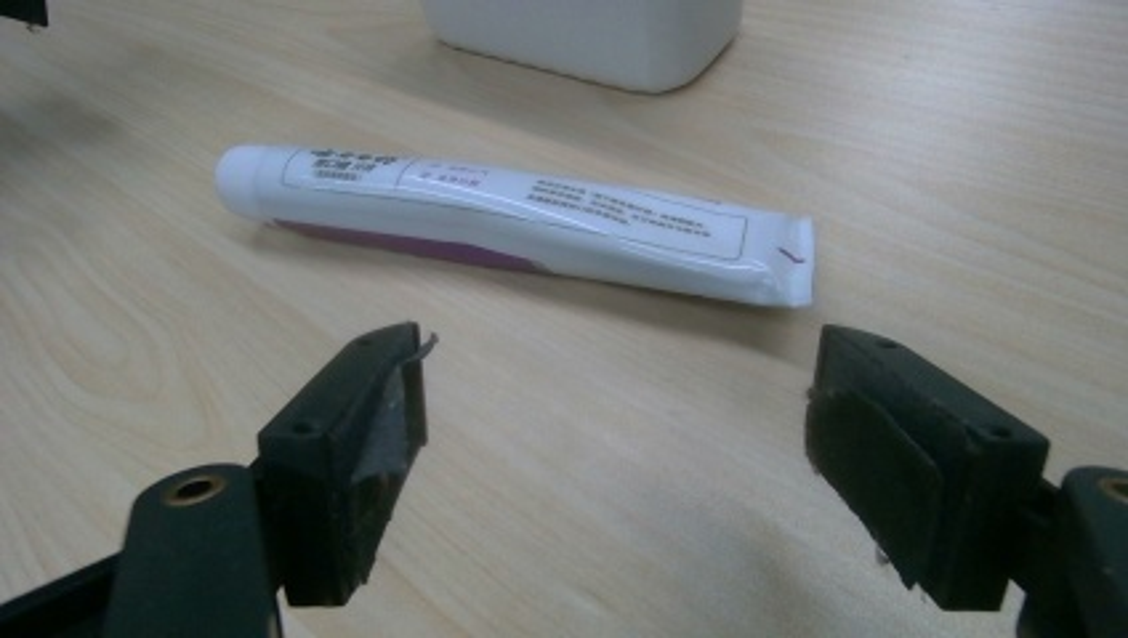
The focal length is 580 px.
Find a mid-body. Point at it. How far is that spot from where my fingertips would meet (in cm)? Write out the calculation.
Where the fingertips would meet: at (608, 352), depth: about 11.2 cm
Mid-body: at (533, 227), depth: about 16.7 cm
Forward = object depth - fingertip depth = 16.7 - 11.2 = 5.5 cm
Right of the fingertips: about -1.7 cm
Down from the fingertips: about -3.3 cm
Distance = sqrt(forward^2 + right^2 + down^2) = sqrt(5.5^2 + (-1.7)^2 + (-3.3)^2) = 6.6 cm
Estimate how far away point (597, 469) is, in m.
0.15
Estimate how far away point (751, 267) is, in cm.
15.2
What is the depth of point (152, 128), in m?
0.28
